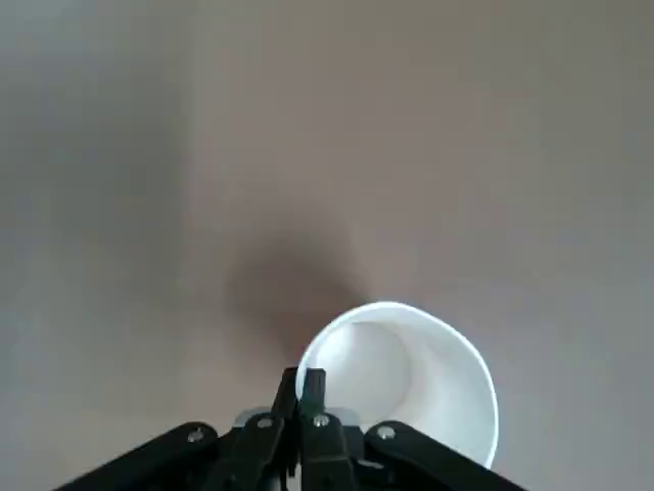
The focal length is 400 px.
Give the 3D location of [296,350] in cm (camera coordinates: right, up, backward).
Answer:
(-1.8, -5.8, -22.1)

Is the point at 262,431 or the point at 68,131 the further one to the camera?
the point at 68,131

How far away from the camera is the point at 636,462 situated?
0.230 meters

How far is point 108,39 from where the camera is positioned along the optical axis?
0.222m

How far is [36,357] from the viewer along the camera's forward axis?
213 millimetres

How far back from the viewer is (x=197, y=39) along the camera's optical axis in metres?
0.224

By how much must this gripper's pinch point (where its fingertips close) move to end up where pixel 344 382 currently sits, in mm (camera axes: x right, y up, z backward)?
(17, -13, -44)

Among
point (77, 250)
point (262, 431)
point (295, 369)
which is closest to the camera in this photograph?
point (262, 431)

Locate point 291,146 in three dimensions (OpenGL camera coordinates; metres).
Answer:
(-0.021, 0.057, -0.225)

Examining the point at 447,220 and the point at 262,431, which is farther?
the point at 447,220

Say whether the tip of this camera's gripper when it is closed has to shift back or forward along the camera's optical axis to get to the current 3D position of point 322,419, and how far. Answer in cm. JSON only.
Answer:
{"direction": "back", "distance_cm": 4.6}

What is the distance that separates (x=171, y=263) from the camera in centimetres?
21.9

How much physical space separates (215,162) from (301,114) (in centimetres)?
5.6

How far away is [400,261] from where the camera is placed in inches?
8.90

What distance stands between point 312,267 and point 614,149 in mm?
195

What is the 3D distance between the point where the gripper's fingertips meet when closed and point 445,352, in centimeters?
6.1

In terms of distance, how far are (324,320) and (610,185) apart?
189 mm

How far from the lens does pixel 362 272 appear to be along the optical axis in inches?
8.85

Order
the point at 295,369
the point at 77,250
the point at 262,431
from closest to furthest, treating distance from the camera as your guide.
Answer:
the point at 262,431
the point at 295,369
the point at 77,250

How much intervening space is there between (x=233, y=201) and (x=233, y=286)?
0.048 m

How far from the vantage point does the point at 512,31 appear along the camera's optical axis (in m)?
0.234

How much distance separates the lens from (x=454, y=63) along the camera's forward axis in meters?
0.232

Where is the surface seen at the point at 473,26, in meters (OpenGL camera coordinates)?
(0.085, 0.130, -0.231)

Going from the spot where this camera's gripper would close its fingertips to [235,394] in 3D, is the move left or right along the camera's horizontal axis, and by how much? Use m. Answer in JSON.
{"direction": "left", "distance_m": 0.043}

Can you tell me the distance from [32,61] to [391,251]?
227mm

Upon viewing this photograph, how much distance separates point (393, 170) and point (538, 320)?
12.1 centimetres

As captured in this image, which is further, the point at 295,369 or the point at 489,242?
the point at 489,242
